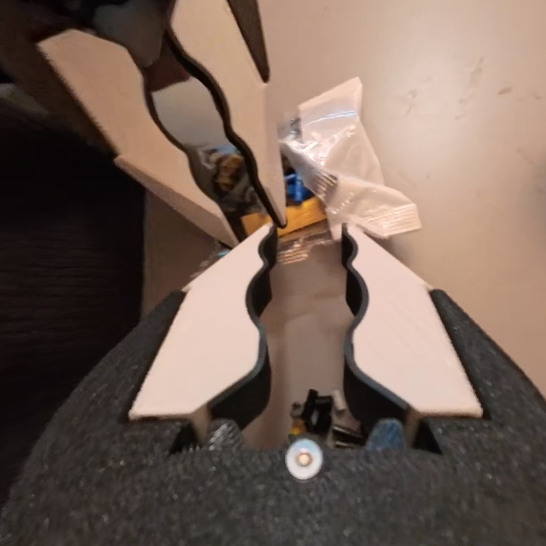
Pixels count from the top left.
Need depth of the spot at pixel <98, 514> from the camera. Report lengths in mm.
52 millimetres
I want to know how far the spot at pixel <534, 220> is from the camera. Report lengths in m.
0.158 metres
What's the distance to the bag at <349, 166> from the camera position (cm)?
17.7 centimetres
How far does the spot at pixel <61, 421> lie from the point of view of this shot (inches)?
2.7 inches
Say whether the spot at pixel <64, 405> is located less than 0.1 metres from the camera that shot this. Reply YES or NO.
YES
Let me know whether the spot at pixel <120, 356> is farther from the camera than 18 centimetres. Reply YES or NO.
NO
